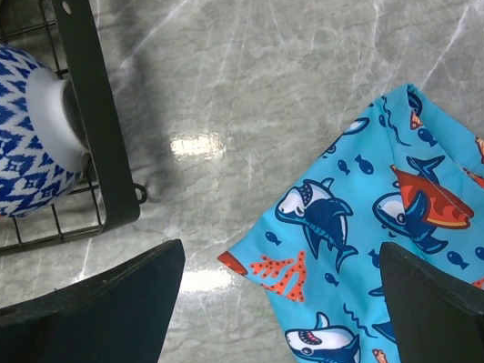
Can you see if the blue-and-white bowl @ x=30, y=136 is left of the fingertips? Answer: Yes.
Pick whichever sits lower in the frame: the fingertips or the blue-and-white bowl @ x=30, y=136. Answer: The fingertips.
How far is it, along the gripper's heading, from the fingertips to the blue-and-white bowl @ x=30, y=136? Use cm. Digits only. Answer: 8.1
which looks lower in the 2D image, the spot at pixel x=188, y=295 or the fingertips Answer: The spot at pixel x=188, y=295.
